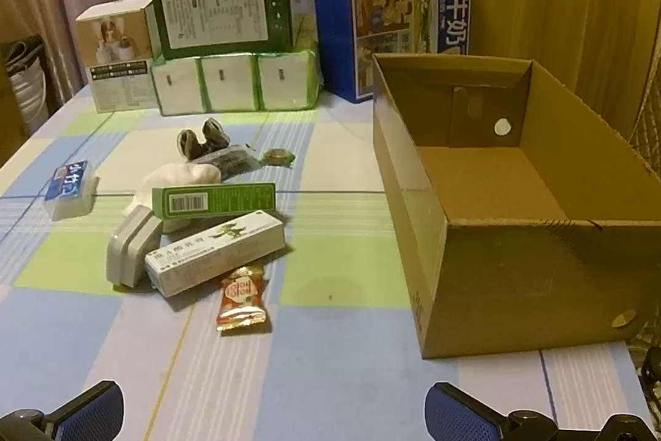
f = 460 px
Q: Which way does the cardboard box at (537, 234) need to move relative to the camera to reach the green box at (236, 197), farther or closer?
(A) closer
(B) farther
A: B
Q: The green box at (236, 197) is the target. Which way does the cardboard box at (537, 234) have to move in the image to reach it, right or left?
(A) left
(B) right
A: A
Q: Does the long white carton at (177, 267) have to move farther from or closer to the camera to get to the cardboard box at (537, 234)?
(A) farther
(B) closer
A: B
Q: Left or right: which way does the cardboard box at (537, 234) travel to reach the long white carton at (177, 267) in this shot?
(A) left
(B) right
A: A
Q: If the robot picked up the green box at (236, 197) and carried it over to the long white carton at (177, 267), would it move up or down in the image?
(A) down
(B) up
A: A
